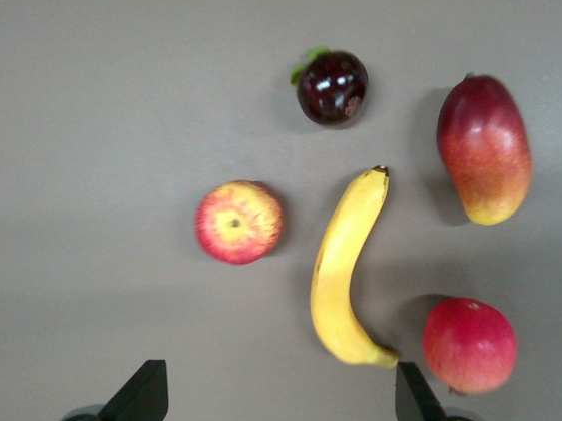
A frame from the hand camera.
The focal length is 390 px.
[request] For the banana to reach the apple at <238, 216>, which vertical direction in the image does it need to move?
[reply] up
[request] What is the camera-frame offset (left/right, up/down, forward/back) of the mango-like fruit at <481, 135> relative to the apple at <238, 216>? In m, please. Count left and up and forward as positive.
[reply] (-0.190, 0.061, -0.020)
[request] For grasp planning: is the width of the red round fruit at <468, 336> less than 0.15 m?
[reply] yep
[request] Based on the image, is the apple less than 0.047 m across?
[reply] nope
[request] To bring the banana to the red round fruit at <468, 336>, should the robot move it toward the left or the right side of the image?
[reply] right
